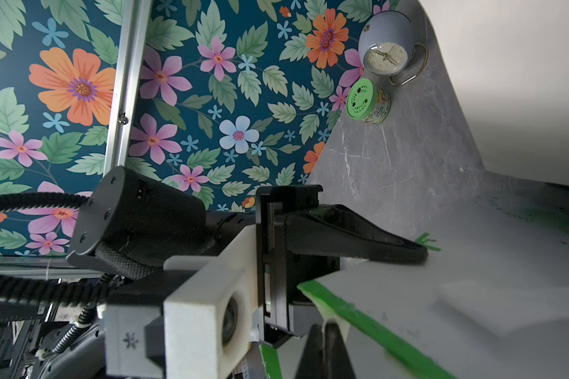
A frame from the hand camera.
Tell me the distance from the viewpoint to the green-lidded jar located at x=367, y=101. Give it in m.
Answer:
Roughly 0.44m.
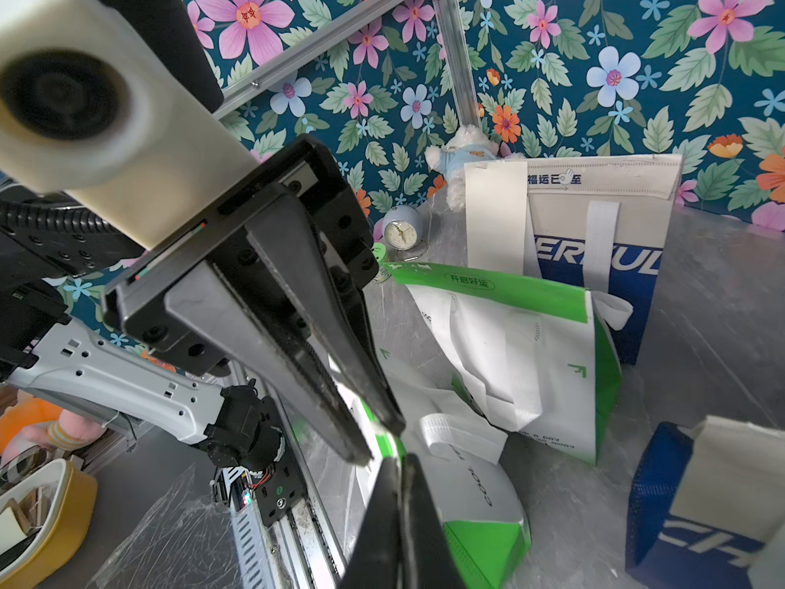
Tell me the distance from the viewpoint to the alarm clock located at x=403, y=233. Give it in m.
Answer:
Roughly 0.70m.
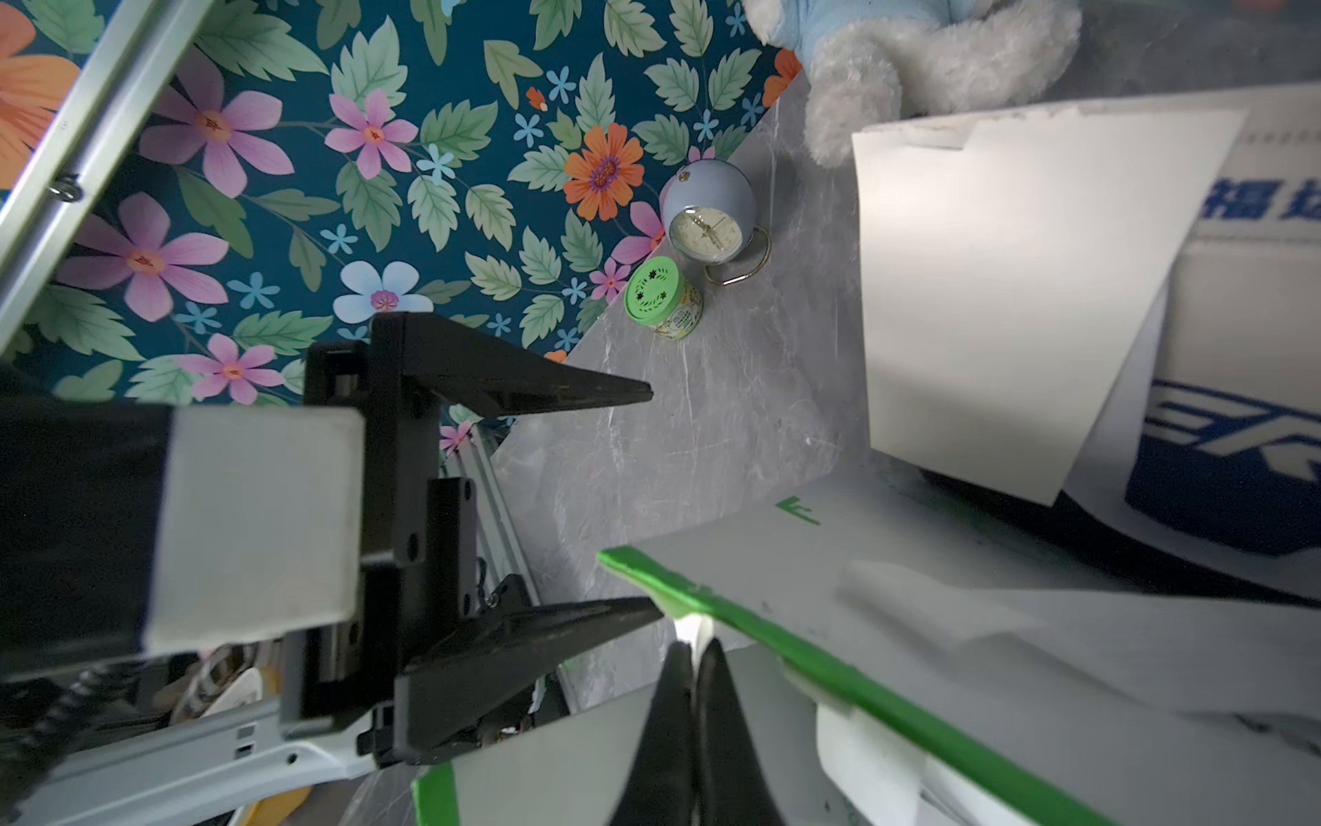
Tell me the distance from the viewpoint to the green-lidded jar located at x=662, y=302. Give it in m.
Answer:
Roughly 0.45m.
